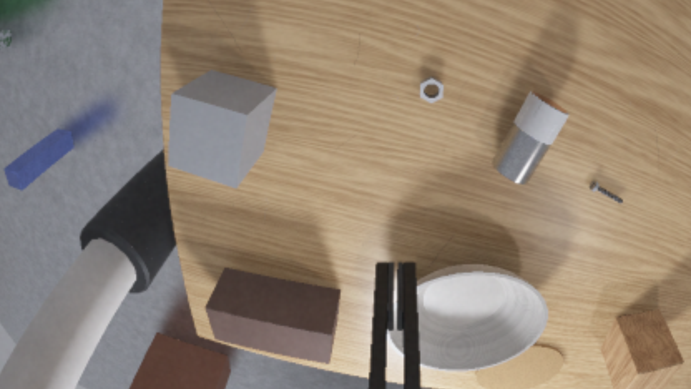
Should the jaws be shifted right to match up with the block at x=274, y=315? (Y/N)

N

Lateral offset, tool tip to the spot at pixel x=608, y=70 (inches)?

right: 5.1

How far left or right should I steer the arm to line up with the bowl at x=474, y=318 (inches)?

right: 2.7

